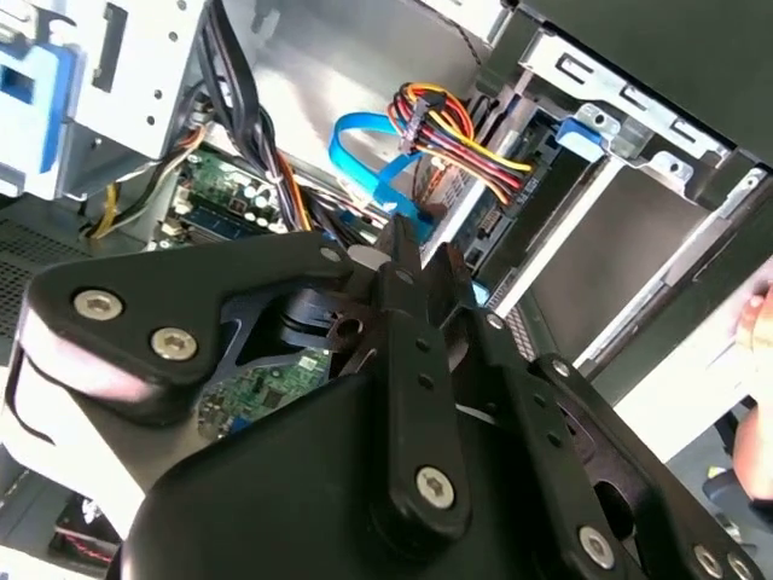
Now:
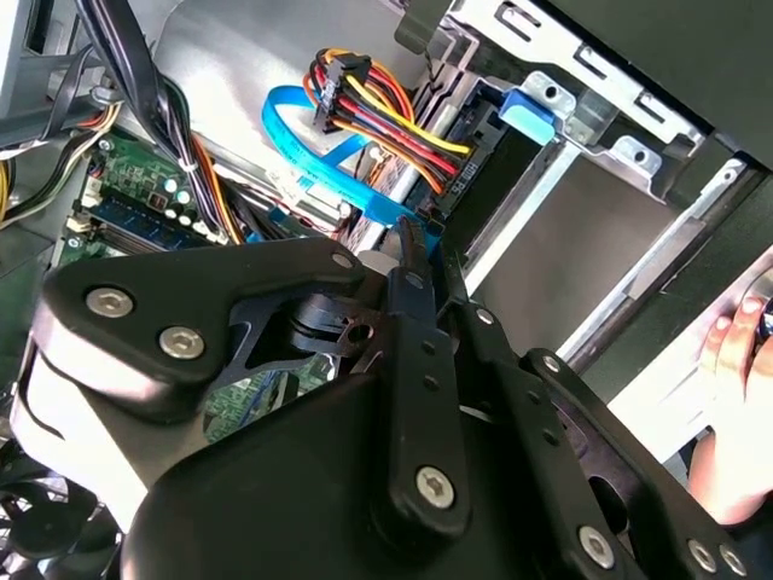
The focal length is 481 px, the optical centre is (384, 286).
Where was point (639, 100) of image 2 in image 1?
[674, 125]
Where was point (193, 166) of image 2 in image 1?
[280, 178]
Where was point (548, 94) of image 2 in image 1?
[597, 121]
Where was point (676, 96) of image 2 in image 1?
[705, 122]
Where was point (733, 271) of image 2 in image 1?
[757, 260]
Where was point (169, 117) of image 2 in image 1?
[261, 138]
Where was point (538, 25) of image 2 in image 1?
[590, 72]
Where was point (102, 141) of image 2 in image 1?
[190, 156]
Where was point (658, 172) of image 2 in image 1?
[690, 180]
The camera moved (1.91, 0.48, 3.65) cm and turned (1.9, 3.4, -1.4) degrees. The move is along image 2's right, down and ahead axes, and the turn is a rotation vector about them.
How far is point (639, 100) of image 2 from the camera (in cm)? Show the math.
Same point in image 1: (674, 125)
Lens distortion: small
With the camera's turn undone = (674, 125) rotated by (-1.9, -3.4, 1.4) degrees = (637, 154)
Shift in y = 154 - 100 = 54 px
Pixels from centre = 154 - 286 = -132 px
Depth = (focal length · move down - pixels from centre · move ahead) / shift = (481 · 0.48 - (-132) · 3.65) / 54 = (230.88 - (-481.8)) / 54 = 712.68 / 54 = 13.2 cm
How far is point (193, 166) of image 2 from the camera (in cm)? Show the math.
Same point in image 1: (280, 178)
Lens distortion: small
With the camera's turn undone = (280, 178) rotated by (-1.9, -3.4, 1.4) degrees = (253, 190)
Shift in x = 253 - 193 = 60 px
Pixels from centre = 253 - 384 = -131 px
Depth = (focal length · move right - pixels from centre · move ahead) / shift = (481 · 1.91 - (-131) · 3.65) / 60 = (918.71 - (-478.15)) / 60 = 1396.86 / 60 = 23.3 cm
